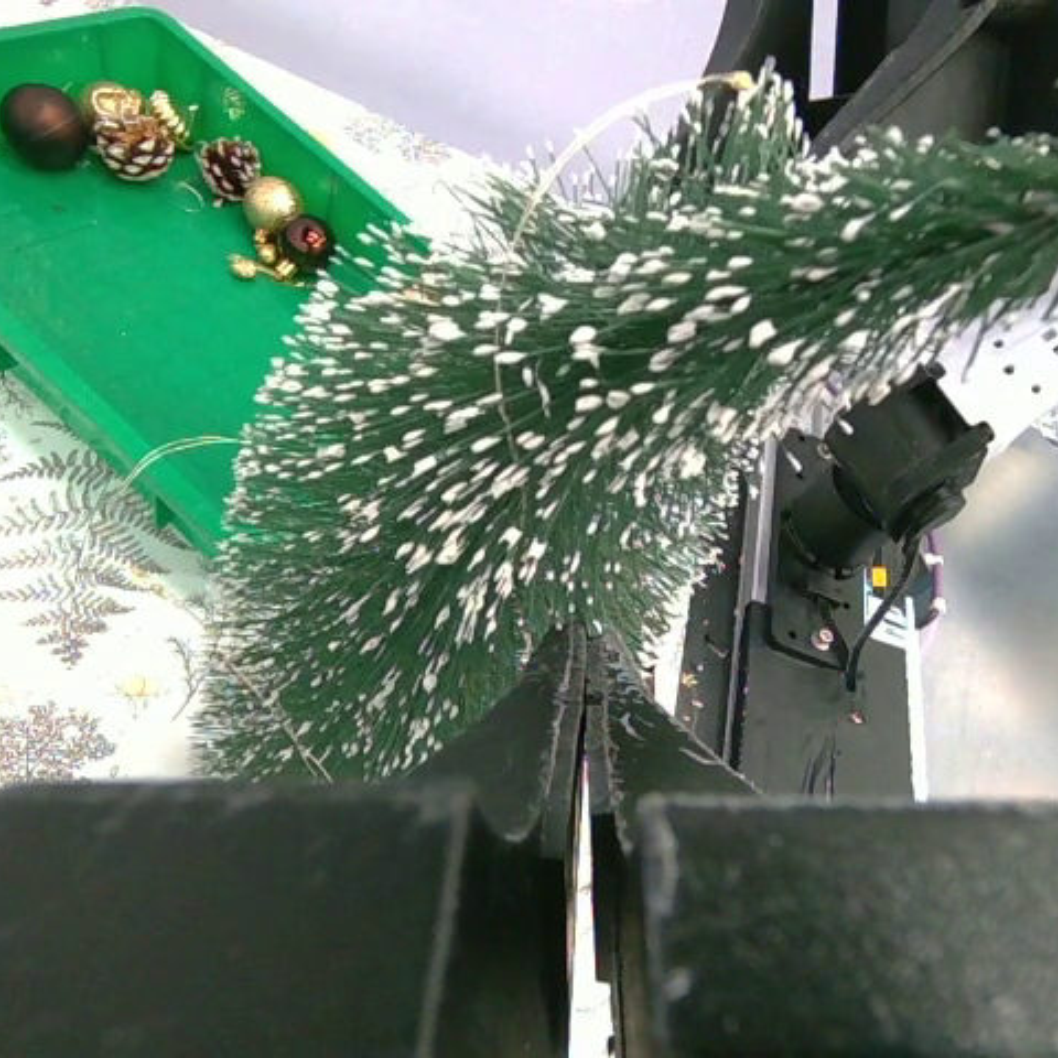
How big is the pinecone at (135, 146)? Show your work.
True span ≈ 3.9 cm
Opposite edges: (134, 118), (137, 182)
Span in the image = √((137 − 134)² + (182 − 118)²) = 64 px
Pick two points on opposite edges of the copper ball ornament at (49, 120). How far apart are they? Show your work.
True span ≈ 4.7 cm
Opposite edges: (17, 153), (71, 99)
Span in the image = √((71 − 17)² + (153 − 99)²) = 76 px
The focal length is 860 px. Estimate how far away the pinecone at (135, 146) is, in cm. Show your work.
Distance = focal length × true span ÷ span in the image = 860 × 3.9 ÷ 64 = 52.4 cm
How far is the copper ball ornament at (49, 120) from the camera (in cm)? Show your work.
Distance = focal length × true span ÷ span in the image = 860 × 4.7 ÷ 76 = 53.2 cm
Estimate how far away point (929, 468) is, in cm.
48.6
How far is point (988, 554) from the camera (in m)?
0.685
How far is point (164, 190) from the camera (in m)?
0.568
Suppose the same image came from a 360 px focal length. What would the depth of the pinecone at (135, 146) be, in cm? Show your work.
Distance = focal length × true span ÷ span in the image = 360 × 3.9 ÷ 64 = 21.9 cm
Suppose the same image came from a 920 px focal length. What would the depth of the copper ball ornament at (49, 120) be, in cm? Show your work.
Distance = focal length × true span ÷ span in the image = 920 × 4.7 ÷ 76 = 56.9 cm
